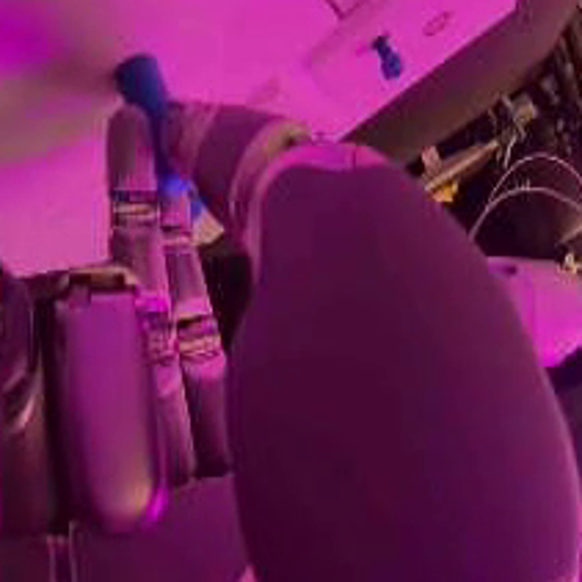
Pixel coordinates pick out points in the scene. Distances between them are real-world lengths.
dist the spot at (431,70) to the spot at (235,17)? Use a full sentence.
The vector from the spot at (431,70) to the spot at (235,17) has a length of 9.3 inches.
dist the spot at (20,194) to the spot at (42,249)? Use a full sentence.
The vector from the spot at (20,194) to the spot at (42,249) has a length of 2.9 inches.
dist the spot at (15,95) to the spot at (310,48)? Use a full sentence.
The vector from the spot at (15,95) to the spot at (310,48) has a length of 5.8 inches.
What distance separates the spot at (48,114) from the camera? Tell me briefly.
The depth of the spot at (48,114) is 4.8 inches.
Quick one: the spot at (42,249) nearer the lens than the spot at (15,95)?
Nope.
